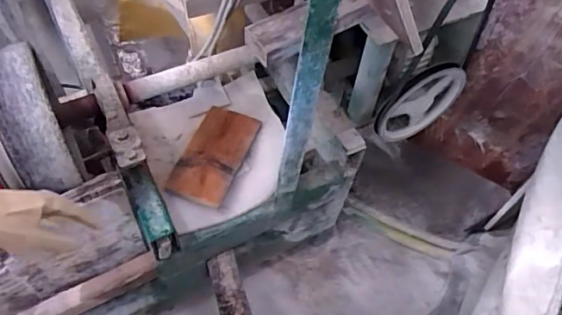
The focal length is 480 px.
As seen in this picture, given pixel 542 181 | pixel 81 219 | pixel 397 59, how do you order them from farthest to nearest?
pixel 397 59
pixel 542 181
pixel 81 219

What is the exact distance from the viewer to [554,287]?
2.303 ft

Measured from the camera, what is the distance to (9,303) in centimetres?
89.5

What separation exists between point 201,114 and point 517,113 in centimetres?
87.7

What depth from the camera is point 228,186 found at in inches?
39.53

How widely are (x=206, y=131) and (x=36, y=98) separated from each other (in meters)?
0.436

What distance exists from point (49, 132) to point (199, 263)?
0.488 metres

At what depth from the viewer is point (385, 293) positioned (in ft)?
4.621

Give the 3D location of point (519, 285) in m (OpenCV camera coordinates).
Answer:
(0.357, 0.192, 0.724)

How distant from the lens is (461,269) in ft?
4.522

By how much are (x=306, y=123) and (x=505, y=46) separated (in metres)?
0.672

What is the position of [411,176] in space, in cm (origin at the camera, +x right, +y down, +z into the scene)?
(43.5, 6.2, 160.9)

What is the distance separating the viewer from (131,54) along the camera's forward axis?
180.2cm

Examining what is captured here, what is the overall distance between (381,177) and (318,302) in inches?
18.76

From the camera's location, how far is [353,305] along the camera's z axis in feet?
4.412

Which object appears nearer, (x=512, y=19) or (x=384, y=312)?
(x=512, y=19)

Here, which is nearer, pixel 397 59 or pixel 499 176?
pixel 397 59

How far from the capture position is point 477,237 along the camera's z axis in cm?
145.8

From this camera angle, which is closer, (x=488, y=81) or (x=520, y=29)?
(x=520, y=29)

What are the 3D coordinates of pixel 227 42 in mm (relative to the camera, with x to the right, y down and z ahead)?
(-112, -243, 1020)

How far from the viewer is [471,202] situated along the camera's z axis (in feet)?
5.150

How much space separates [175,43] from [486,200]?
122.9cm

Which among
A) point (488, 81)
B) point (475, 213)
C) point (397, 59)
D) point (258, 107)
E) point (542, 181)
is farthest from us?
point (475, 213)
